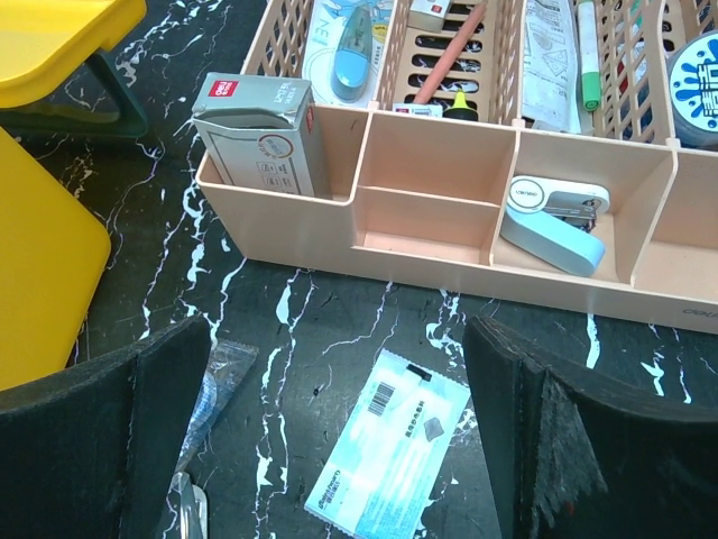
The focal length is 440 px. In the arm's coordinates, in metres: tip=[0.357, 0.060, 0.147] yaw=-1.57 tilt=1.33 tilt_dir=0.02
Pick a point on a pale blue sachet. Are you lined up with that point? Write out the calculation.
Pale blue sachet: at (387, 455)
Where the gripper would land, going straight down: (354, 396)
Error right in the picture ≈ 0.019 m
Error up in the picture ≈ -0.034 m
Picture right, in the arm's axes = (cos(yaw), sin(yaw)) = (cos(-1.57), sin(-1.57)) = (0.001, -1.000)
Picture up, in the arm's axes = (-sin(yaw), cos(yaw)) = (1.000, 0.001)
Move = error right * picture right + error up * picture up = 0.019 * (0.001, -1.000) + (-0.034) * (1.000, 0.001) = (-0.034, -0.019) m
Target = tip + move = (0.357, 0.060) + (-0.034, -0.019) = (0.323, 0.041) m
Length of the move = sqrt((-0.034)^2 + (-0.019)^2) = 0.039 m
Lined up (within 0.02 m)? 0.039 >= 0.02, so no
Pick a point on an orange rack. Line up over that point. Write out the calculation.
Orange rack: at (449, 241)
Where the gripper would land, going straight down: (354, 396)
Error right in the picture ≈ 0.064 m
Error up in the picture ≈ 0.095 m
Picture right, in the arm's axes = (cos(yaw), sin(yaw)) = (cos(-1.57), sin(-1.57)) = (0.001, -1.000)
Picture up, in the arm's axes = (-sin(yaw), cos(yaw)) = (1.000, 0.001)
Move = error right * picture right + error up * picture up = 0.064 * (0.001, -1.000) + 0.095 * (1.000, 0.001) = (0.095, -0.064) m
Target = tip + move = (0.357, 0.060) + (0.095, -0.064) = (0.452, -0.004) m
Length of the move = sqrt(0.095^2 + (-0.064)^2) = 0.115 m
Already lined up (within 0.02 m)? 0.115 >= 0.02, so no
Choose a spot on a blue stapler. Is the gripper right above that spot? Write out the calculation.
Blue stapler: at (553, 220)
Where the gripper would land, going straight down: (354, 396)
Error right in the picture ≈ 0.118 m
Error up in the picture ≈ 0.087 m
Picture right, in the arm's axes = (cos(yaw), sin(yaw)) = (cos(-1.57), sin(-1.57)) = (0.001, -1.000)
Picture up, in the arm's axes = (-sin(yaw), cos(yaw)) = (1.000, 0.001)
Move = error right * picture right + error up * picture up = 0.118 * (0.001, -1.000) + 0.087 * (1.000, 0.001) = (0.087, -0.118) m
Target = tip + move = (0.357, 0.060) + (0.087, -0.118) = (0.444, -0.058) m
Length of the move = sqrt(0.087^2 + (-0.118)^2) = 0.147 m
Lined up (within 0.02 m)? 0.147 >= 0.02, so no
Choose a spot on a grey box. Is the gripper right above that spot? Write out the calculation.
Grey box: at (259, 129)
Where the gripper would land, going straight down: (354, 396)
Error right in the picture ≈ -0.040 m
Error up in the picture ≈ 0.106 m
Picture right, in the arm's axes = (cos(yaw), sin(yaw)) = (cos(-1.57), sin(-1.57)) = (0.001, -1.000)
Picture up, in the arm's axes = (-sin(yaw), cos(yaw)) = (1.000, 0.001)
Move = error right * picture right + error up * picture up = -0.040 * (0.001, -1.000) + 0.106 * (1.000, 0.001) = (0.106, 0.040) m
Target = tip + move = (0.357, 0.060) + (0.106, 0.040) = (0.463, 0.100) m
Length of the move = sqrt(0.106^2 + 0.040^2) = 0.113 m
Lined up (within 0.02 m)? 0.113 >= 0.02, so no
